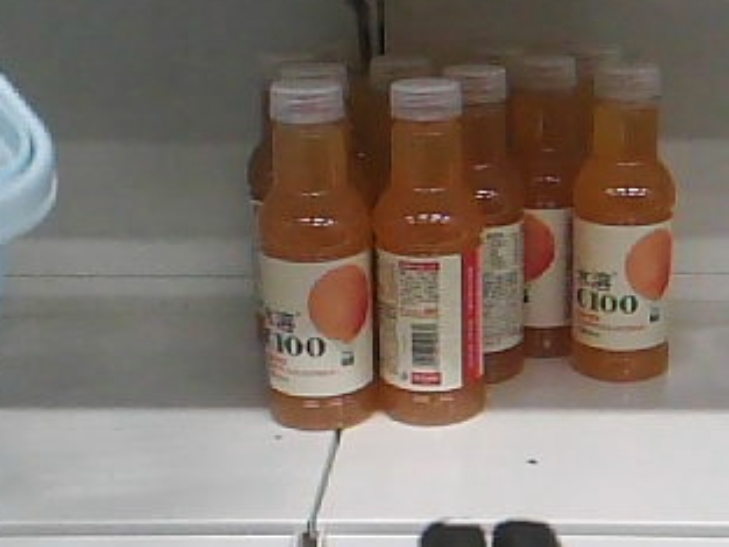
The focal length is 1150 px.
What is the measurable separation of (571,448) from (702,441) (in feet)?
0.246

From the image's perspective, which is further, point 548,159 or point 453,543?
point 548,159

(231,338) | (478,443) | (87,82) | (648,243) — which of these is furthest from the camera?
(87,82)

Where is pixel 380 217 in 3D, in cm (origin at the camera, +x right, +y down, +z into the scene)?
(0.9, -3.1, 65.1)

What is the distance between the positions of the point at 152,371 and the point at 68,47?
25.6 cm

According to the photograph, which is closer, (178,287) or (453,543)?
(453,543)

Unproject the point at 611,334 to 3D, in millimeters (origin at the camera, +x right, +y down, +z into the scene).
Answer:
(154, 38, 713)

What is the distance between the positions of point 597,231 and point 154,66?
0.356 metres

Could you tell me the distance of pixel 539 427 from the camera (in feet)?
2.181

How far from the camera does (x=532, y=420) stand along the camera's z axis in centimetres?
67.2

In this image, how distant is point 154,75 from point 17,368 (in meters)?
0.235

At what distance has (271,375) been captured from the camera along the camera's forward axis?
0.682 meters

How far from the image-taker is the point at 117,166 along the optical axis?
0.887 meters

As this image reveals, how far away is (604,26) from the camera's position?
82.1cm

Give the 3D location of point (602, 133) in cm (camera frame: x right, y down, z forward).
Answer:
(14.4, -8.5, 69.3)

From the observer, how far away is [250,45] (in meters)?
0.850

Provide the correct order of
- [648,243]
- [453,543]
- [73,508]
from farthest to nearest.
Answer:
[648,243] > [73,508] > [453,543]

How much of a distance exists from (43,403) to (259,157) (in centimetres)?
20.4

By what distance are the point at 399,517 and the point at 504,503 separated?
55 mm

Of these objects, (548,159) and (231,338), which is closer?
(548,159)

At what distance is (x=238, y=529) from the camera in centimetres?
57.7

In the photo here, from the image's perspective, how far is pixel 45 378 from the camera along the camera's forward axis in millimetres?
766

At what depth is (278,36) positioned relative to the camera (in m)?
0.846
